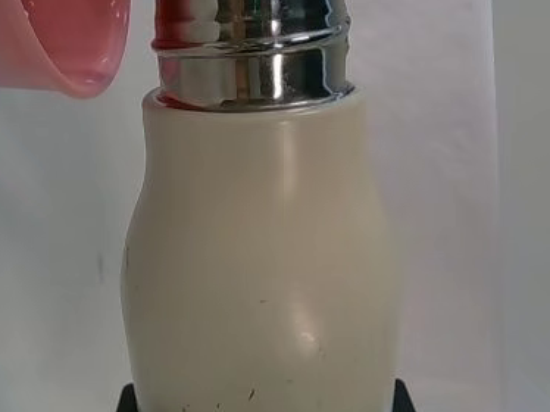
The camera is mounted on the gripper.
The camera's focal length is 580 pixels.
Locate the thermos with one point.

<265, 308>

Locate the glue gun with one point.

not in this picture

